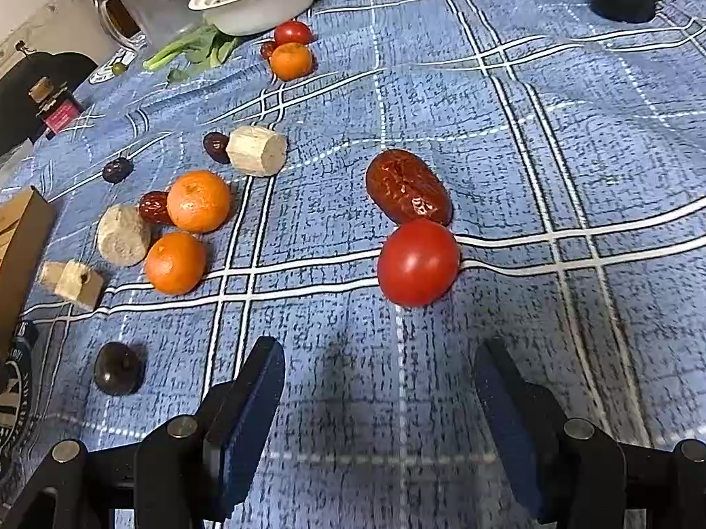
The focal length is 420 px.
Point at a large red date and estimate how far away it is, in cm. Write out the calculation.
Position in the image: (408, 187)
Edge pixels: (385, 215), (433, 171)
Span in pixels = √((433 - 385)² + (215 - 171)²) = 65 px
True span ≈ 2.8 cm
Depth = focal length × true span / span in pixels = 420 × 2.8 / 65 = 18.1 cm
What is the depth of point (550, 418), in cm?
7.7
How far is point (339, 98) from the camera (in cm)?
26.2
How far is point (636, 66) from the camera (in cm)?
20.2
